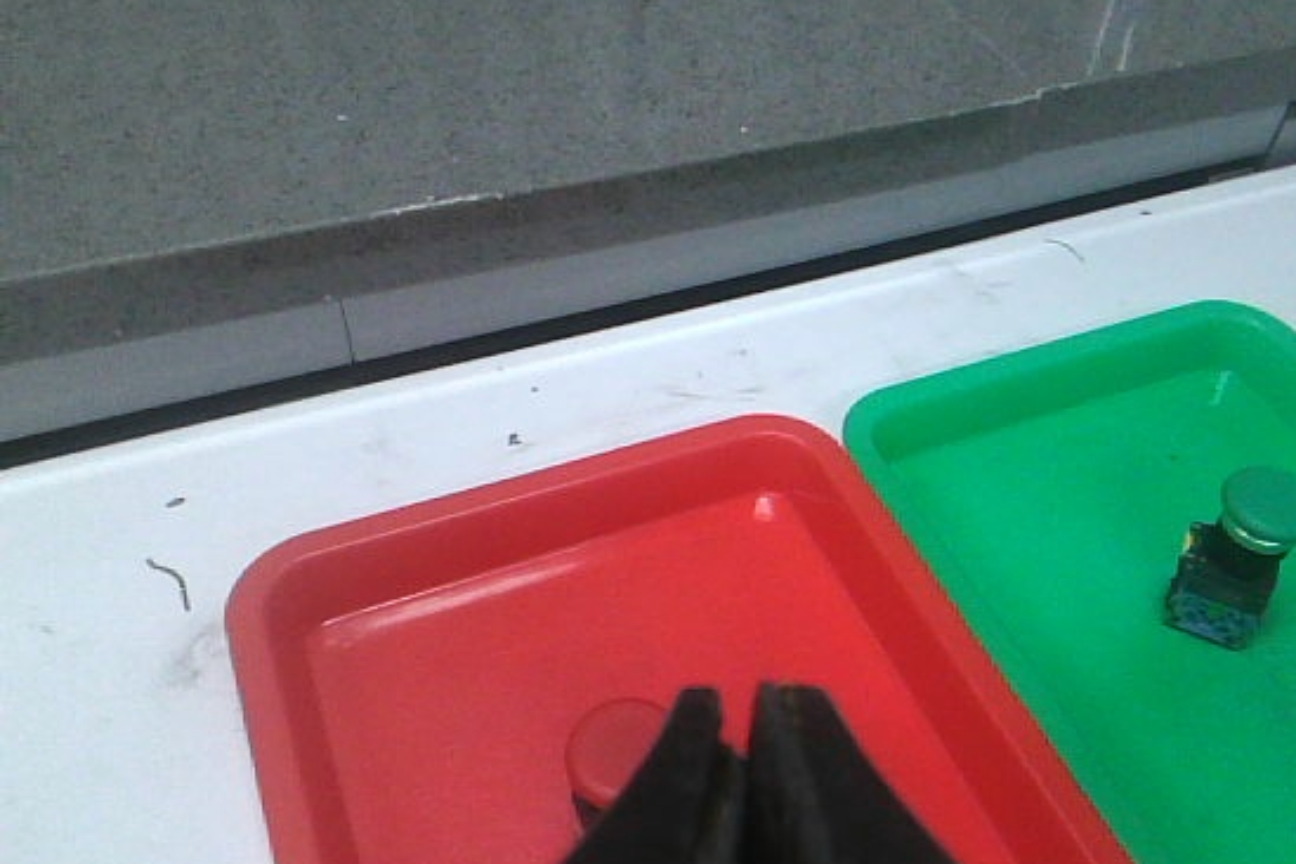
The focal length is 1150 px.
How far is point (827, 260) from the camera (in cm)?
65.3
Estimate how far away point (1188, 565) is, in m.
0.488
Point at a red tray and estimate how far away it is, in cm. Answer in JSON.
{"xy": [428, 648], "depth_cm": 46.2}
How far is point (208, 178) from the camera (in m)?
0.506
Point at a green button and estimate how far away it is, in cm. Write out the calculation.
Location: (1271, 511)
Opposite edges: (1271, 468), (1271, 553)
Size in pixels = 553 − 468 = 85 px
True size ≈ 3.5 cm
Distance = focal length × true size ÷ size in pixels = 1150 × 3.5 ÷ 85 = 47.4 cm
